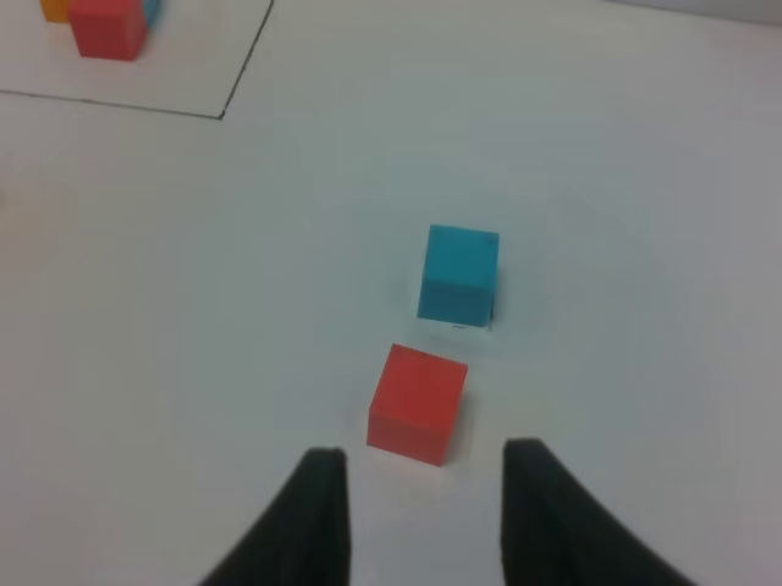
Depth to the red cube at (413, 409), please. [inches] 14.2 in
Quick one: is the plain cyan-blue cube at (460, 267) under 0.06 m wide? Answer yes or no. yes
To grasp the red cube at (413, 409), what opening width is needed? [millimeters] 41 mm
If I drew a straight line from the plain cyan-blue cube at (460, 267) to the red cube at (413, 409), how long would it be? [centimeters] 9.2 cm
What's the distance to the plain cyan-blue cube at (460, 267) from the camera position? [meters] 0.413 m
